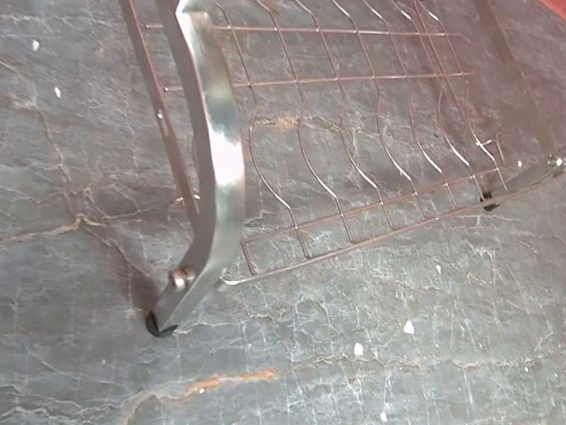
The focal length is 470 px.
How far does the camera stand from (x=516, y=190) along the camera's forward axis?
1.301ft

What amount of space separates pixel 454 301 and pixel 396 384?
0.291ft

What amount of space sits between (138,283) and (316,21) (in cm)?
25.5

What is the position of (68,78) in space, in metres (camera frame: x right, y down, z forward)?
(-0.121, -0.072, 0.299)

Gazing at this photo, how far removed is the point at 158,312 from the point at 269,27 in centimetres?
22.8

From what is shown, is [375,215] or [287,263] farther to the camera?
[375,215]

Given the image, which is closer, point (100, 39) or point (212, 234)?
point (212, 234)

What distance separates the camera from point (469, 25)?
52.0 centimetres

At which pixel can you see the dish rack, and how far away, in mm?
[220, 149], 153 mm

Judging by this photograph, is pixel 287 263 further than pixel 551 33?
No

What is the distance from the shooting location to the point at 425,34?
18.56 inches

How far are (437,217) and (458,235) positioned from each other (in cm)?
2.7

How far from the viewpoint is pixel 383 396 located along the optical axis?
0.310 m

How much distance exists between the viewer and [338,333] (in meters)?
0.313

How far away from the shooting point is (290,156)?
34.7 centimetres

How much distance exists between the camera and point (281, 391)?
0.284 metres

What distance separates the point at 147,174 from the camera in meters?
0.298

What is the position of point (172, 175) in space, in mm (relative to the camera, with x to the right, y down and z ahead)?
(-64, -20, 303)
